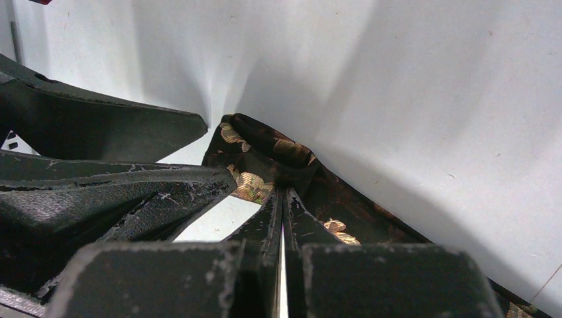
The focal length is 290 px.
[INFO] end effector lateral offset to the fabric @ (x=268, y=161): left 7 millimetres
[INFO] the fabric @ (x=268, y=161) depth: 139 millimetres
